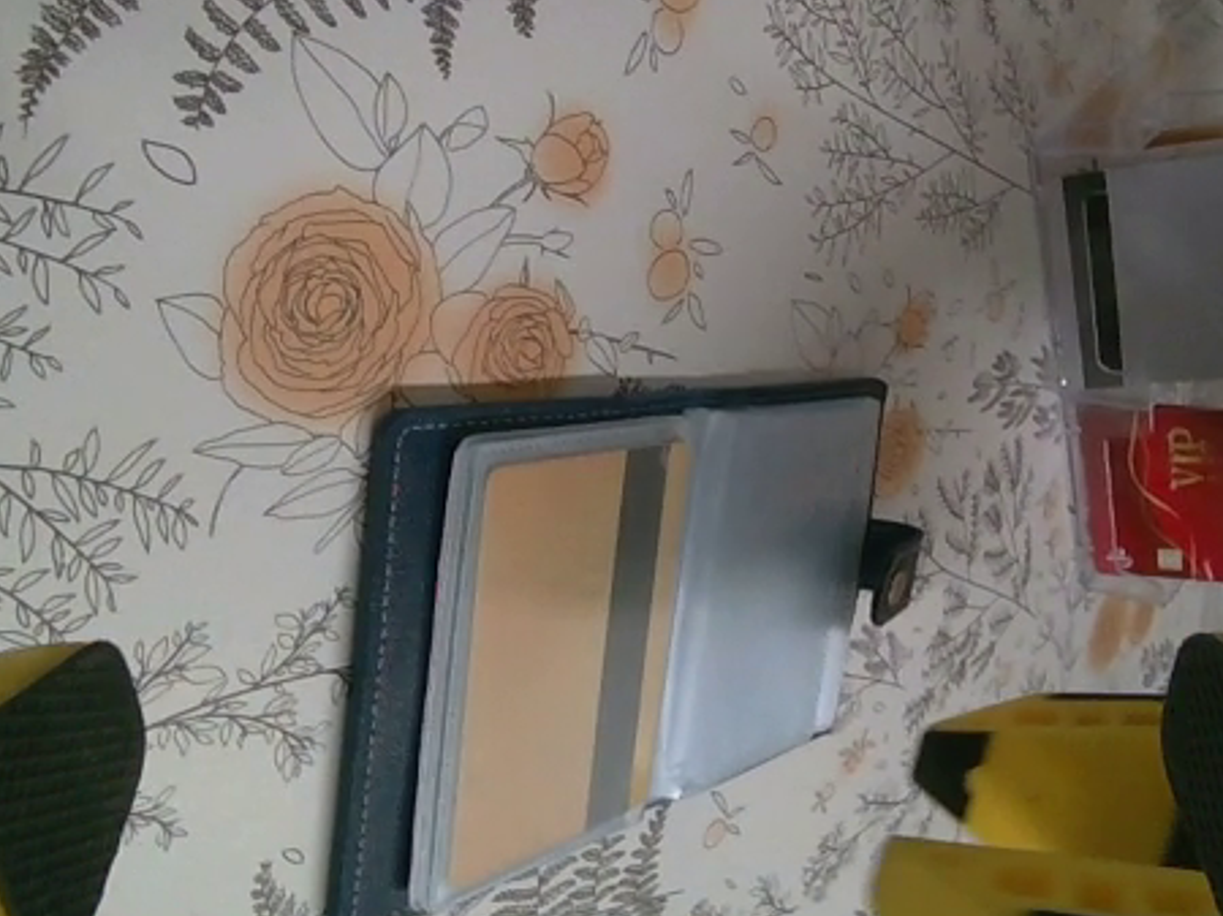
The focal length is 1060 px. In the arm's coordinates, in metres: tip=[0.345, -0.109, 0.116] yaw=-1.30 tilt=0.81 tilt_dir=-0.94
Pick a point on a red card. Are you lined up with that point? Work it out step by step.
Red card: at (1167, 468)
Spot straight below the gripper: (193, 437)
Gap right in the picture: about 0.336 m
Gap up in the picture: about -0.088 m
Picture right, in the arm's axes = (cos(yaw), sin(yaw)) = (cos(-1.30), sin(-1.30)) = (0.267, -0.964)
Picture up, in the arm's axes = (-sin(yaw), cos(yaw)) = (0.964, 0.267)
Move = gap right * picture right + gap up * picture up = 0.336 * (0.267, -0.964) + (-0.088) * (0.964, 0.267) = (0.005, -0.347) m
Goal = tip + move = (0.345, -0.109) + (0.005, -0.347) = (0.350, -0.456) m
Distance to move = sqrt(0.005^2 + (-0.347)^2) = 0.347 m
Lined up (within 0.02 m)? 0.347 >= 0.02, so no
